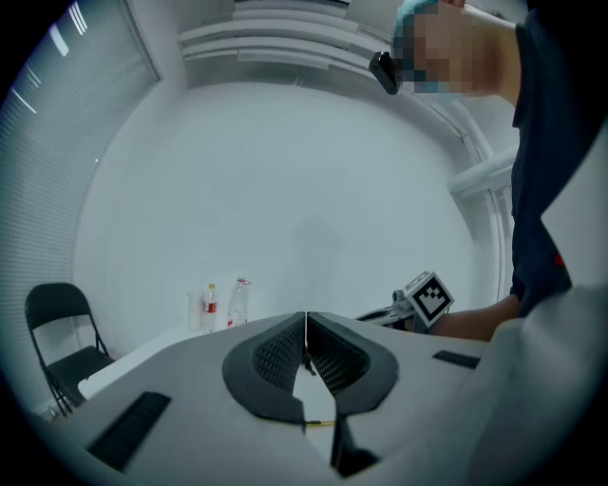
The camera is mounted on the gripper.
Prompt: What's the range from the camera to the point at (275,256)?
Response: 68.8 centimetres

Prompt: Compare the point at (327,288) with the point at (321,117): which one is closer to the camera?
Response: the point at (327,288)

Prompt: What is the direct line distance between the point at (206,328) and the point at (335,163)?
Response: 118.3 centimetres

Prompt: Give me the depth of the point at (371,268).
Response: 76.5 centimetres

